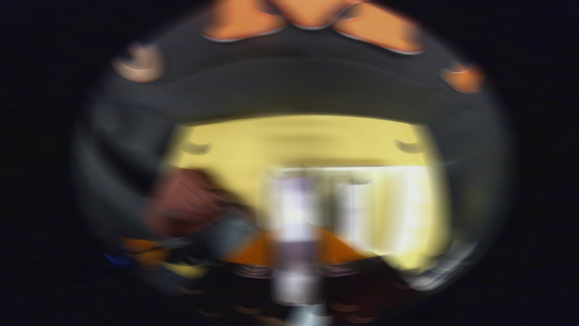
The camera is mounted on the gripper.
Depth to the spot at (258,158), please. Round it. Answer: around 46 centimeters
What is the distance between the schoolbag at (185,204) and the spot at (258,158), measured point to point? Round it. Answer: around 28 centimeters
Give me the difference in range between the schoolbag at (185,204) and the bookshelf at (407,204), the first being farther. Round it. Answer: around 9 centimeters
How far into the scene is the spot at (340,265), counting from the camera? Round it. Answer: around 6 centimeters
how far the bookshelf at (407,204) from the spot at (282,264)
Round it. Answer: around 28 centimeters
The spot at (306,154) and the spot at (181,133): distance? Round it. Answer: around 60 centimeters
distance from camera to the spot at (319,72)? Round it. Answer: around 26 centimeters
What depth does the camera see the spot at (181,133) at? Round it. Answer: around 55 centimeters
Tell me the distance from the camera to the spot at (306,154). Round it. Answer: around 46 centimeters
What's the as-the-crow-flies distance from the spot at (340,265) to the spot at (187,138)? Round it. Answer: around 71 centimeters
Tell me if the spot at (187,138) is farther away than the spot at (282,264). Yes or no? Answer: yes
